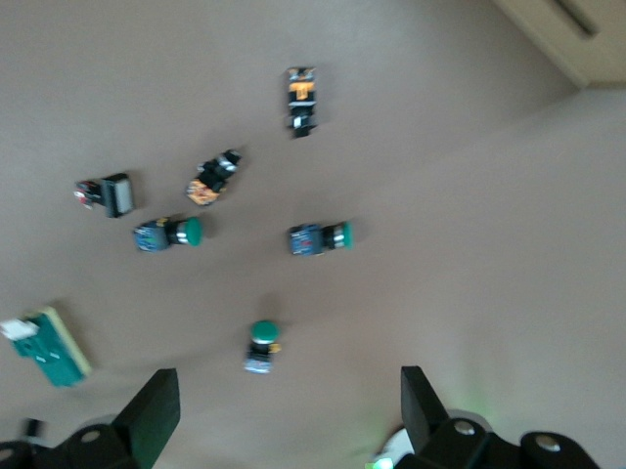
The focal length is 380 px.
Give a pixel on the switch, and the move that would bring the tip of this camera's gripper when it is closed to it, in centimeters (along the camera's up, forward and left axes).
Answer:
(47,347), offset (-9.7, 36.2, 36.5)

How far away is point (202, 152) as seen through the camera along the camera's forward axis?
0.472 metres

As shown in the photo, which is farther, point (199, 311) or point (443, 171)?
point (199, 311)

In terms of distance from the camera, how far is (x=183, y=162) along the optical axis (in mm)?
476

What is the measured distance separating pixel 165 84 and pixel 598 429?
899 millimetres

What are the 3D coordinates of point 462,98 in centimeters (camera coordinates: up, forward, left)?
(16.8, 45.8, -17.9)

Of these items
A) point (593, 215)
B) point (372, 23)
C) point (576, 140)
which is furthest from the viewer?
point (593, 215)

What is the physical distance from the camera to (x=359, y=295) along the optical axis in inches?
21.96

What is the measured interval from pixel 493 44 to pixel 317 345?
0.469 m

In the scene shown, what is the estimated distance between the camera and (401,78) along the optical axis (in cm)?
44.7

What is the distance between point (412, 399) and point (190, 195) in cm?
39.8

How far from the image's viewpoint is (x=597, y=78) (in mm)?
421

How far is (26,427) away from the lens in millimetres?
606

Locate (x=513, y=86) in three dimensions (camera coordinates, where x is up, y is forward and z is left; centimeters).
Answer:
(18.1, 45.5, -23.9)

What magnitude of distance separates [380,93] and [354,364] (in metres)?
0.408

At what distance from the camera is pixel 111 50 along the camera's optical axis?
0.425 meters

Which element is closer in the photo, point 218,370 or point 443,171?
point 443,171

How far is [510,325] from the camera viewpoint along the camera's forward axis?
1.930ft
